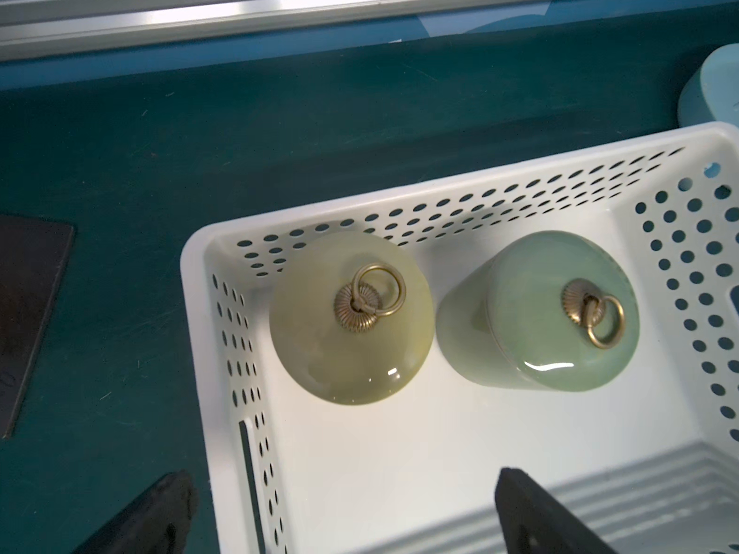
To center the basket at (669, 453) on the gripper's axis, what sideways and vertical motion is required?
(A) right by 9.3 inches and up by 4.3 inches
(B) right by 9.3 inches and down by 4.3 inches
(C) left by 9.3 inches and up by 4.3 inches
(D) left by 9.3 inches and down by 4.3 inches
B
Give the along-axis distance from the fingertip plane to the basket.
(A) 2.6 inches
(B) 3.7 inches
B
